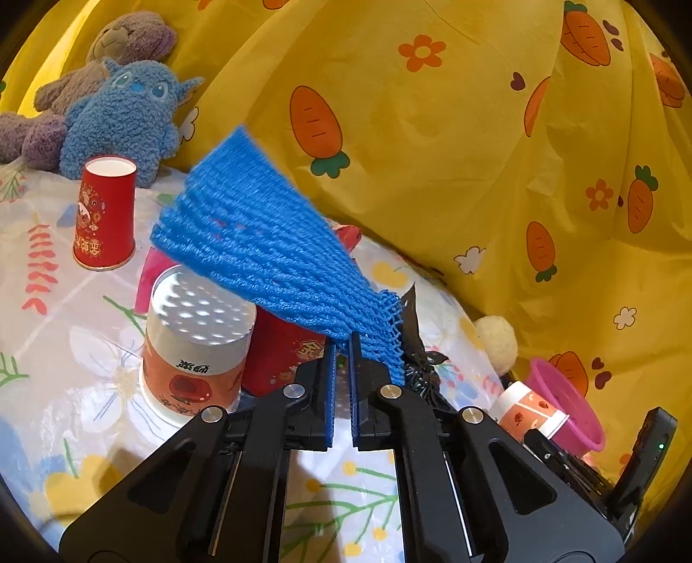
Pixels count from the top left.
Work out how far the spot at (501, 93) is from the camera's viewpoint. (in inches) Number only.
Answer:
10.5
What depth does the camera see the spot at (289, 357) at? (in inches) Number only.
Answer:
5.6
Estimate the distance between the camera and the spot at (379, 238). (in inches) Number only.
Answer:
18.7
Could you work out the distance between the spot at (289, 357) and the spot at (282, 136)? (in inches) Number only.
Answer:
14.6
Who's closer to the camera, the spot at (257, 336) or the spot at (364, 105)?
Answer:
spot at (257, 336)
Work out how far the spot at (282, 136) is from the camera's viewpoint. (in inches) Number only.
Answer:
15.1
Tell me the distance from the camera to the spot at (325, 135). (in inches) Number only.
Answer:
15.8
